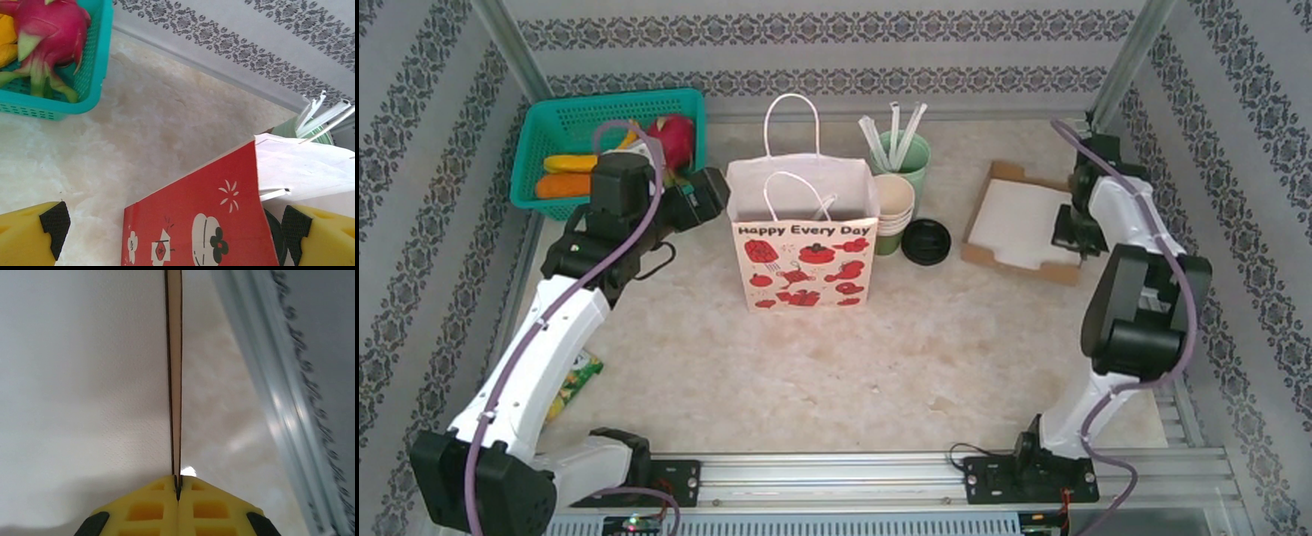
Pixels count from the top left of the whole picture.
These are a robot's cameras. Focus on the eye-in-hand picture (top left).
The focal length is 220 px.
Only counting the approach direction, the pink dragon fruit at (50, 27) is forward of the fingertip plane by 25 cm.
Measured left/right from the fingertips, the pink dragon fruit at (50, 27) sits 17 cm left.
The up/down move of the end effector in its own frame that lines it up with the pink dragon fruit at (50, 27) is 7 cm up.
